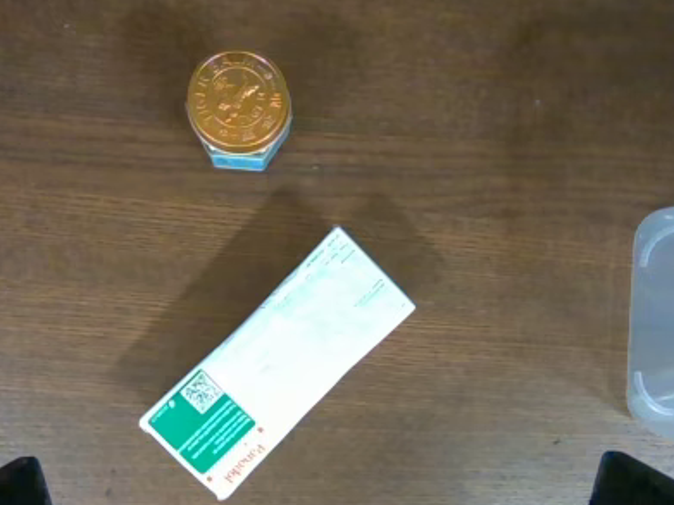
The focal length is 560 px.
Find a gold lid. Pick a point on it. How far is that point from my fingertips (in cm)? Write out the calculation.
Where the fingertips would meet: pixel (321, 486), depth ≈ 9.5 cm
Gold lid: pixel (238, 97), depth ≈ 21.7 cm
Forward = object depth - fingertip depth = 21.7 - 9.5 = 12.2 cm
Right of the fingertips ≈ -3.3 cm
Down from the fingertips ≈ -10.8 cm
Total distance = √(forward² + right² + down²) = √(12.2² + (-3.3)² + (-10.8)²) = 16.6 cm
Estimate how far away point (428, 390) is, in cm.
28.1
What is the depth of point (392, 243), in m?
0.28
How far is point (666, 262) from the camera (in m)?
0.27
